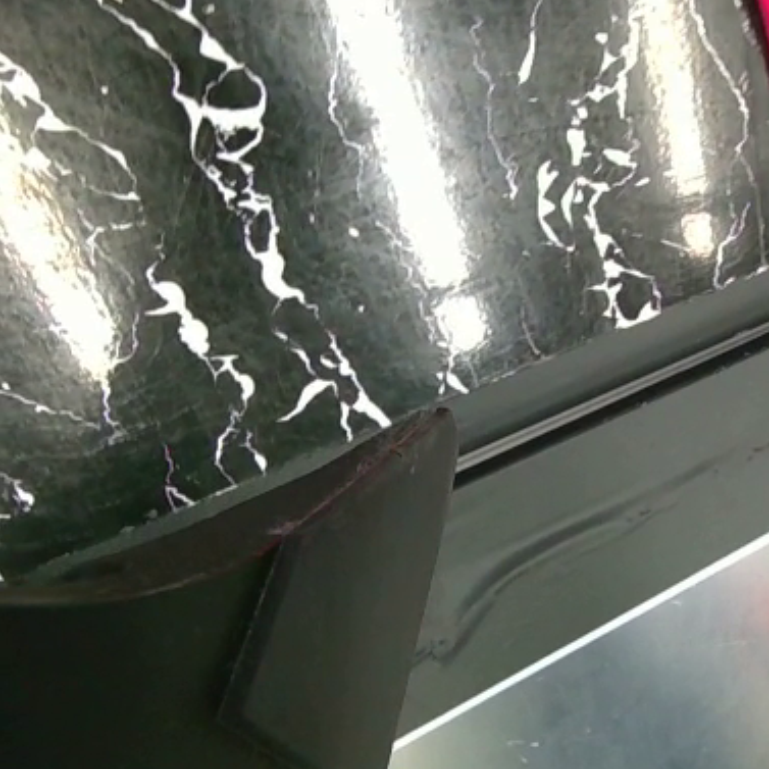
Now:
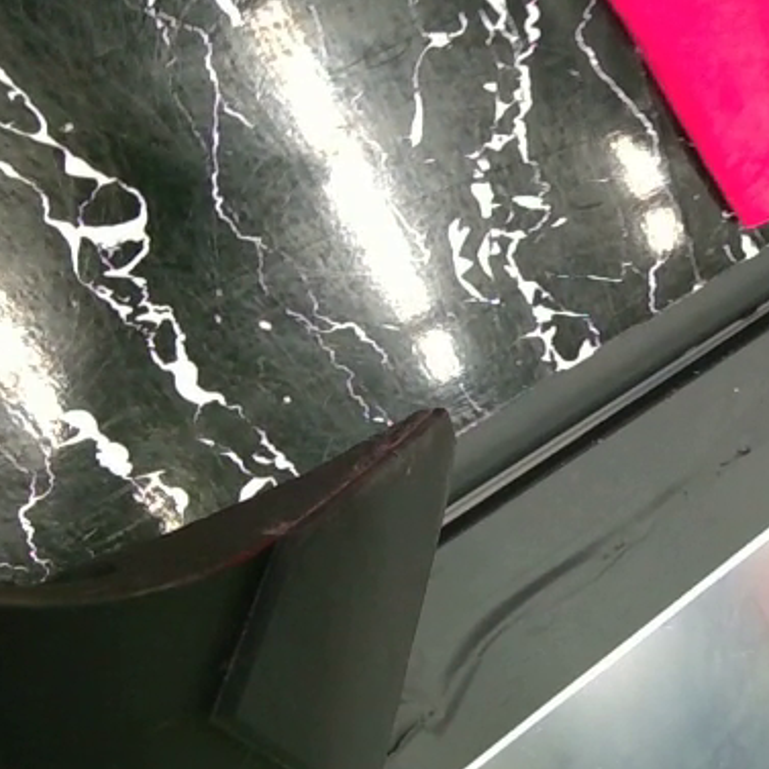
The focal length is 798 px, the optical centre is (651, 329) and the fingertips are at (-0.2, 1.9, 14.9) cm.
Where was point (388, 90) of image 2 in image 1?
[507, 24]
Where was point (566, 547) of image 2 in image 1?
[594, 504]
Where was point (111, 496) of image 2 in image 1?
[184, 371]
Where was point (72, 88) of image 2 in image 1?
out of view
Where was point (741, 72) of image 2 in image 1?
out of view
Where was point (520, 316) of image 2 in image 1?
[590, 267]
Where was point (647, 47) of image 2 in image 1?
out of view
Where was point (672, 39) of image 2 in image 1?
out of view
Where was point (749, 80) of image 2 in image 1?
out of view
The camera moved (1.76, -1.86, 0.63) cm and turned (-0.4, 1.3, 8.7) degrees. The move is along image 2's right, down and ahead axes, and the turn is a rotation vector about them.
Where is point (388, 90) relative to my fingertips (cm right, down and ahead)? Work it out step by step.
Match in image 1: (507, 24)
Lens distortion: small
With the camera's turn undone = (507, 24) rotated by (0.4, -1.3, -8.7) degrees = (443, 43)
Disparity in x = 443 − 388 = 55 px
Pixels from centre = 443 − 651 = -208 px
Depth = (focal length × move right − pixels from centre × move ahead) / disparity = (798 × 1.76 − (-208) × 0.63) / 55 = (1404.48 − (-131.04)) / 55 = 1535.52 / 55 = 27.9 cm
Right of the camera = (x − centre x) × depth / focal length = (388 − 651) × 27.9 / 798 = -9.2 cm
Down from the camera = (y − centre y) × depth / focal length = (90 − 329) × 27.9 / 798 = -8.4 cm
Offset = (right, down, depth) − fingertips = (-9.2, -8.4, 27.9) − (-0.2, 1.9, 14.9) = (-9.0, -10.3, 13.0) cm
Between the fingers? no
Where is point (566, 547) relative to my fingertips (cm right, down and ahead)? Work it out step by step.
Match in image 1: (594, 504)
Lens distortion: small
With the camera's turn undone = (594, 504) rotated by (0.4, -1.3, -8.7) degrees = (603, 506)
Disparity in y = 506 − 547 = -41 px
Pixels from centre = 506 − 329 = 177 px
Depth = (focal length × move down − pixels from centre × move ahead) / disparity = (798 × (-1.86) − 177 × 0.63) / (-41) = (-1484.28 − 111.51) / (-41) = -1595.79 / (-41) = 38.9 cm
Right of the camera = (x − centre x) × depth / focal length = (566 − 651) × 38.9 / 798 = -4.1 cm
Down from the camera = (y − centre y) × depth / focal length = (547 − 329) × 38.9 / 798 = 10.6 cm
Offset = (right, down, depth) − fingertips = (-4.1, 10.6, 38.9) − (-0.2, 1.9, 14.9) = (-3.9, 8.7, 24.0) cm
Between the fingers? no
